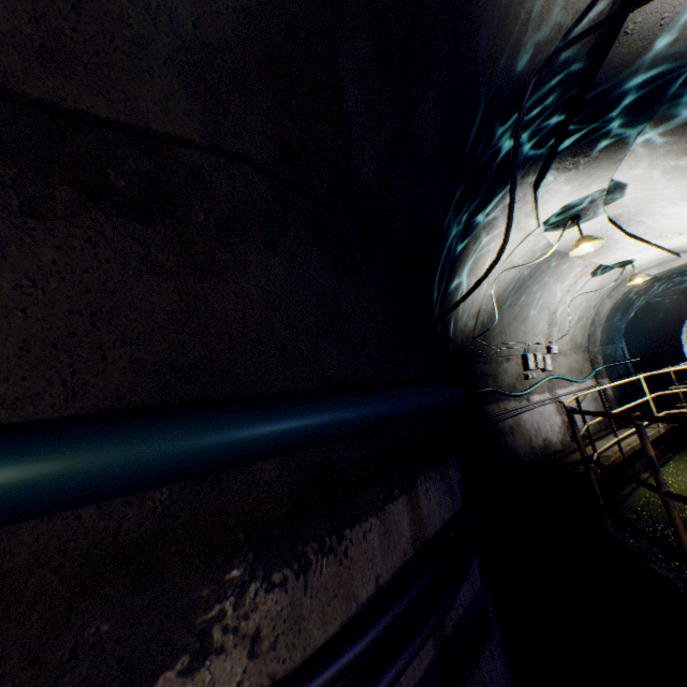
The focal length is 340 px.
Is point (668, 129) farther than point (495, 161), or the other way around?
point (668, 129)

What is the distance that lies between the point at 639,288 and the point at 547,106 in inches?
416

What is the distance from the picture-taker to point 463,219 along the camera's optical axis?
3.50m

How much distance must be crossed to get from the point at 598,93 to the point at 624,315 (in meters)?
11.2

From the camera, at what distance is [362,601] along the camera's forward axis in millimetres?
838

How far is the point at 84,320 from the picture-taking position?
1.95ft

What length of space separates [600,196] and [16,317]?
5.88 metres

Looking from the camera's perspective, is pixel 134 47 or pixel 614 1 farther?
pixel 614 1

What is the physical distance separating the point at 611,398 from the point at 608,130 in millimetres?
8944

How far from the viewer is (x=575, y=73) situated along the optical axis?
269 centimetres

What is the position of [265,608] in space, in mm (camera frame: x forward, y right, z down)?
(654, -148, 504)

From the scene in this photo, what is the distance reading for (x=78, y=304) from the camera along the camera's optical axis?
0.60 metres

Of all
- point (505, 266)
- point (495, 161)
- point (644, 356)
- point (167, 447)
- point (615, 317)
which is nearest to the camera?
point (167, 447)

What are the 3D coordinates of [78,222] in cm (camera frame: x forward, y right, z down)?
(62, -47, -22)

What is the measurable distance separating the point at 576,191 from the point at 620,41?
2.11 meters

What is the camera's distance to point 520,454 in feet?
22.7

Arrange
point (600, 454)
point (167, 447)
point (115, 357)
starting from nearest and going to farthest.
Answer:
point (167, 447)
point (115, 357)
point (600, 454)

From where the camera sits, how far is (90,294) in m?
0.61

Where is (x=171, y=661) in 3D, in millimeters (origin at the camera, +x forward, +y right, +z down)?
(559, -280, 518)

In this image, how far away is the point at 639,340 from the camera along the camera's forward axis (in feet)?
46.3

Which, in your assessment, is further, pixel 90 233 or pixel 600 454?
pixel 600 454

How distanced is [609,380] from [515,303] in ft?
19.4

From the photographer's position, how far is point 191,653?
1.89 ft
